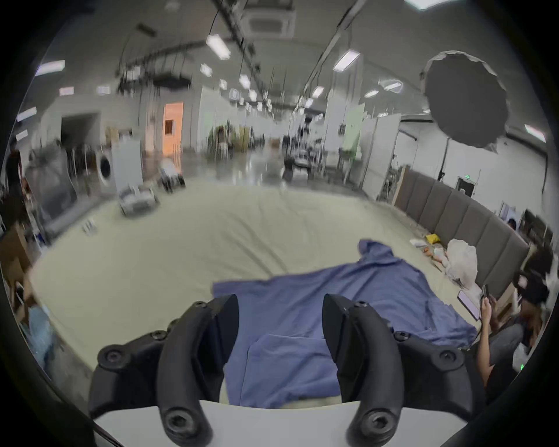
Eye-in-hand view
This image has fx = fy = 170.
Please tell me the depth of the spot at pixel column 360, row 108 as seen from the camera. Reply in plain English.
The distance between the lens and the spot at pixel column 360, row 108 is 122 in.
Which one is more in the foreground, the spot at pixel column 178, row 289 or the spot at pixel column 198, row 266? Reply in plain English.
For the spot at pixel column 178, row 289 versus the spot at pixel column 198, row 266, closer to the camera is the spot at pixel column 178, row 289.
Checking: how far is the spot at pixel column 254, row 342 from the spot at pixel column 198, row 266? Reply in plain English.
A straight line from the spot at pixel column 254, row 342 to the spot at pixel column 198, row 266 would be 9 in long.
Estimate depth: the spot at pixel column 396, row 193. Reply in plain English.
The spot at pixel column 396, row 193 has a depth from the camera of 45 in.
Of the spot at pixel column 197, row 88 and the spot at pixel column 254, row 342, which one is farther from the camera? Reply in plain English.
Of the spot at pixel column 254, row 342 and the spot at pixel column 197, row 88, the more distant from the viewpoint is the spot at pixel column 197, row 88.
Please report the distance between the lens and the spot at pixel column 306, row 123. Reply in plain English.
From where the picture was taken, the spot at pixel column 306, row 123 is about 143 in away.
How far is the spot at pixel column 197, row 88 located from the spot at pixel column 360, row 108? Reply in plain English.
The actual distance between the spot at pixel column 197, row 88 and the spot at pixel column 360, row 108 is close to 242 in.
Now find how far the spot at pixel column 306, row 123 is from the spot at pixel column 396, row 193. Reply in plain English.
The spot at pixel column 306, row 123 lies at a distance from the spot at pixel column 396, row 193 of about 132 in.
